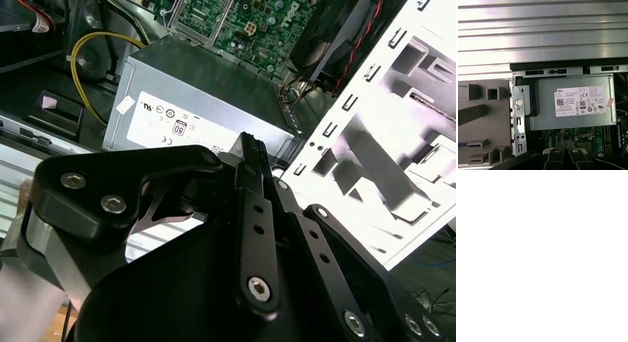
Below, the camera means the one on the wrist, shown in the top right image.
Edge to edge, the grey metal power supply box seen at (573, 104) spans 7.7 centimeters.
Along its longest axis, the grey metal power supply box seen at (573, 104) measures 11.2 centimeters.
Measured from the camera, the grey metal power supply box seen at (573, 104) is 22.1 centimeters away.
